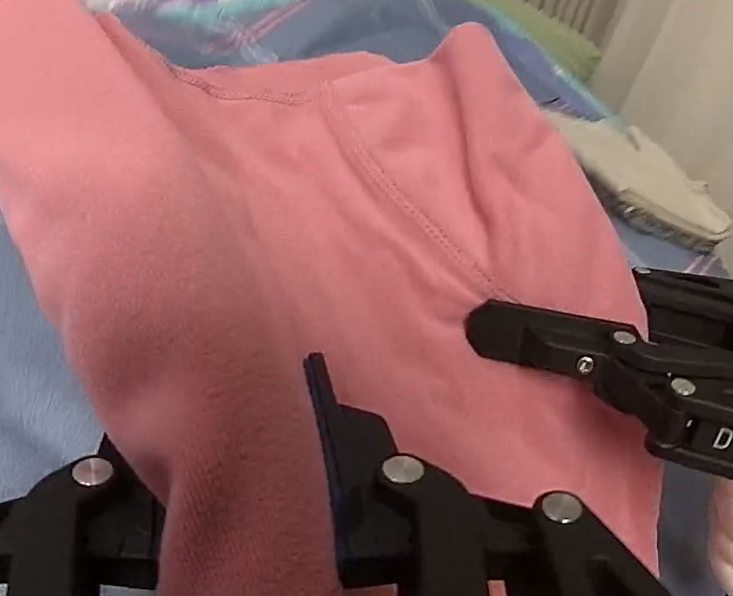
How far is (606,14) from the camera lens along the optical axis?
982 mm

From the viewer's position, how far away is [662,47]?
0.920 m

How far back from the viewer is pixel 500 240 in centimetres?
16.6

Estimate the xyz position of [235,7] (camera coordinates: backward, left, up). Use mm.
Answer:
(-769, 203, 485)

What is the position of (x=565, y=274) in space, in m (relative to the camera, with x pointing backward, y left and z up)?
(-0.161, -0.064, 0.006)

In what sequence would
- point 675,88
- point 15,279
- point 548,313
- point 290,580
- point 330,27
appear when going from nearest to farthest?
1. point 290,580
2. point 548,313
3. point 15,279
4. point 330,27
5. point 675,88

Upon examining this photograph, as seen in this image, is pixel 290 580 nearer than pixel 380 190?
Yes

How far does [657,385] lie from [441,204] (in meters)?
0.089

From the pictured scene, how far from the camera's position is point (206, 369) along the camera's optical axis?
0.077m

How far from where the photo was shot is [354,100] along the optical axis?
18.9cm

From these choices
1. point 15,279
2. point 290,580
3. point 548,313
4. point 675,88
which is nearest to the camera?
point 290,580

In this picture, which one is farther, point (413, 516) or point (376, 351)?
point (376, 351)

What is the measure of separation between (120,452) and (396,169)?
0.128 meters

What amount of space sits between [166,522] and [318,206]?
11.4 cm

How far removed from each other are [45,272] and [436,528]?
0.268 ft

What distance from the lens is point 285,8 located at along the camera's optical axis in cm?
72.2

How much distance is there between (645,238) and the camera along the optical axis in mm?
464

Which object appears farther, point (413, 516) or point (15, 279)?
point (15, 279)

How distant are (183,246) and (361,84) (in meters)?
0.137

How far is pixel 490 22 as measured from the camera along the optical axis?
845mm

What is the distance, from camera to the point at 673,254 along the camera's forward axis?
477 mm

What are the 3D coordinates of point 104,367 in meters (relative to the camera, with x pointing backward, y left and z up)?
(-0.078, 0.042, -0.012)

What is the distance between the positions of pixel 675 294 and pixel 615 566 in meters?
0.141
